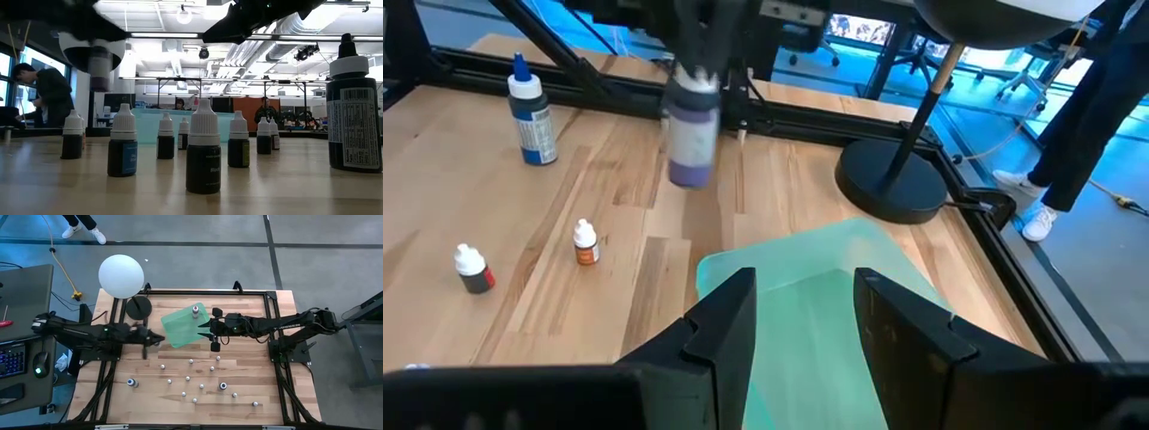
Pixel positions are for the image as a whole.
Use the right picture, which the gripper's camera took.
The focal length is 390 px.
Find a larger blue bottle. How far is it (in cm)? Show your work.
Position in the image: (525, 113)
Edges: (518, 52), (540, 163)
Span in the image = √((540 - 518)² + (163 - 52)²) = 113 px
Real span ≈ 11.5 cm
Depth = focal length × real span / span in the image = 390 × 11.5 / 113 = 39.7 cm
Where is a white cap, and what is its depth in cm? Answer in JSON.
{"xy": [697, 80], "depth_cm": 22.1}
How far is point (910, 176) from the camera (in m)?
0.528
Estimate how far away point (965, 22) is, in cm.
35.9
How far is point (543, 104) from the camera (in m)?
0.394
